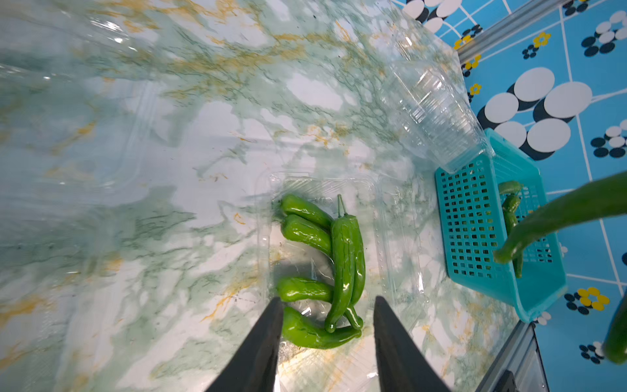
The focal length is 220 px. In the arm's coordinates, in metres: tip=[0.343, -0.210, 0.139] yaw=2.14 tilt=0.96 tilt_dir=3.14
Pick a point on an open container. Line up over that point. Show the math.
Open container: at (265, 210)
Where the gripper would land: (235, 281)
Gap right in the image ≈ 0.021 m
Gap up in the image ≈ 0.061 m
Image right, in the arm's axes = (cos(yaw), sin(yaw)) = (cos(2.14), sin(2.14)) = (-0.539, 0.842)
Image up, in the arm's axes = (-sin(yaw), cos(yaw)) = (-0.842, -0.539)
Move = gap right * image right + gap up * image up = 0.021 * (-0.539, 0.842) + 0.061 * (-0.842, -0.539) = (-0.063, -0.015) m
Goal = tip + move = (0.343, -0.210) + (-0.063, -0.015) = (0.280, -0.225) m
Length of the move = sqrt((-0.063)^2 + (-0.015)^2) = 0.065 m
Lined up already (within 0.02 m)? 0.065 >= 0.02, so no
